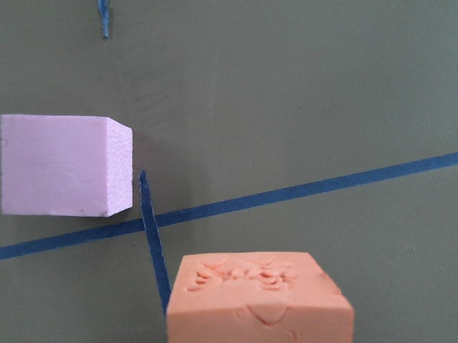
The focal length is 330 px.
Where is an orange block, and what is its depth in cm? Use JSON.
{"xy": [231, 296], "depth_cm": 12.5}
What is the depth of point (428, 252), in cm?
26.8
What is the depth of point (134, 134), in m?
0.255
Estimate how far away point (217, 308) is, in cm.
11.9
